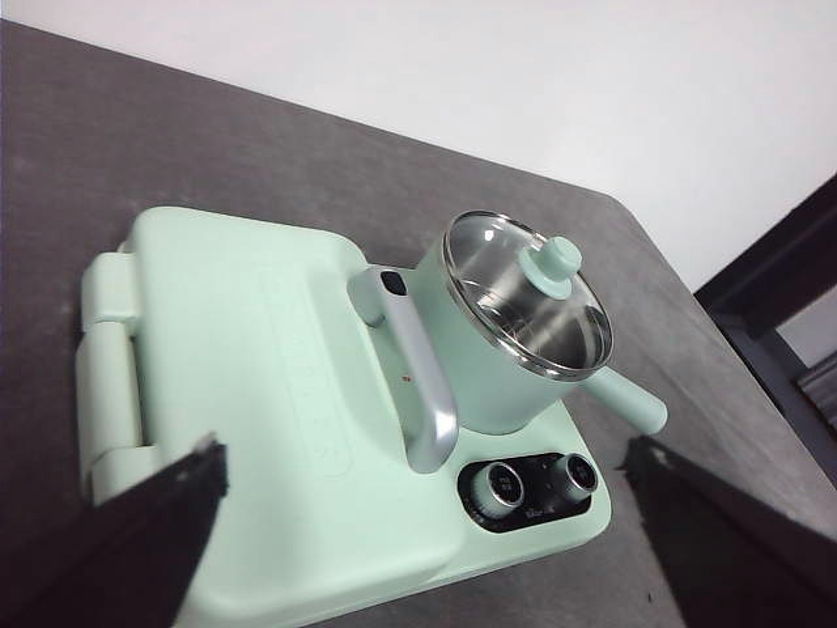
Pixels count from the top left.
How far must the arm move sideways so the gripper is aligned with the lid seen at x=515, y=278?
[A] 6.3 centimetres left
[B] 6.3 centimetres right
B
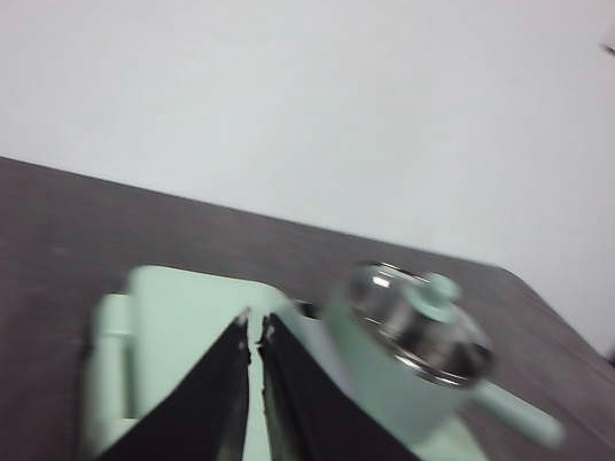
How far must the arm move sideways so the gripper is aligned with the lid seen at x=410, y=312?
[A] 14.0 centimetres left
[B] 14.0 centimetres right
B
